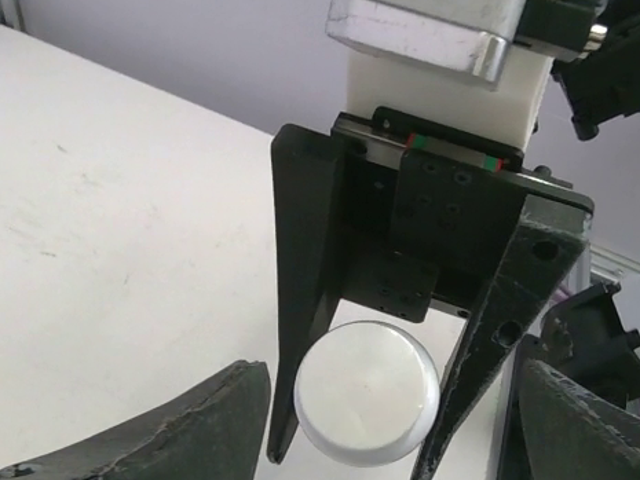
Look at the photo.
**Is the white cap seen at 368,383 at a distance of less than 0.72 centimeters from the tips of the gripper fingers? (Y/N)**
N

